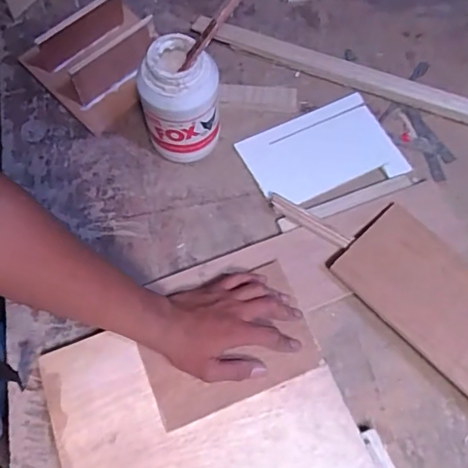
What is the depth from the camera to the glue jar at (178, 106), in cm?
61.1
